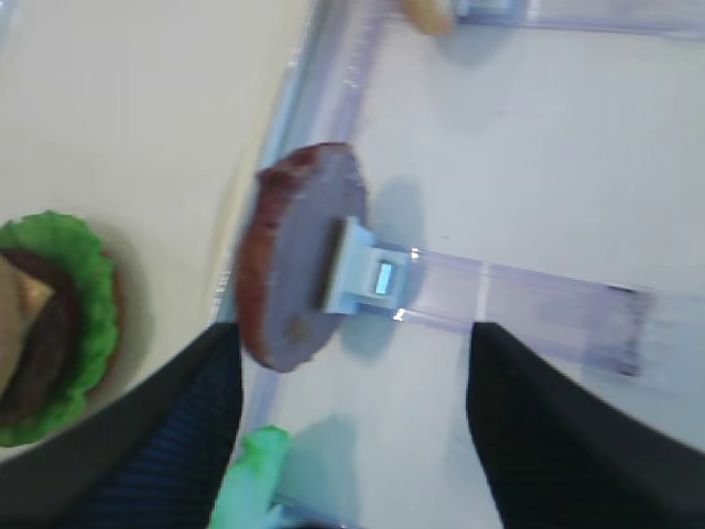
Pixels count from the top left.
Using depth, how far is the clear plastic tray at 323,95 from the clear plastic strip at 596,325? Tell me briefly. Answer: Roughly 6.9 in in a straight line.
